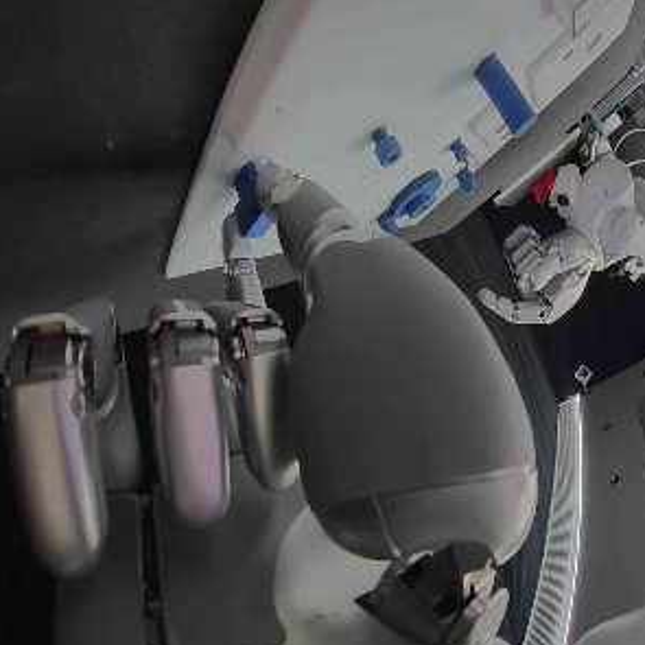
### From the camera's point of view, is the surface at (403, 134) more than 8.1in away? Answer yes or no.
no

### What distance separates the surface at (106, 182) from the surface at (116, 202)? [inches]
My estimate is 0.5in.

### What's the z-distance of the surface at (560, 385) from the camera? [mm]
The camera is 2385mm from the surface at (560, 385).

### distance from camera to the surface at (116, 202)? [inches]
It's roughly 4.3in from the lens.

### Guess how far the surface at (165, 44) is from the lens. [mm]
Roughly 66mm.

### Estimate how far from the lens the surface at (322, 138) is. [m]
0.118m.

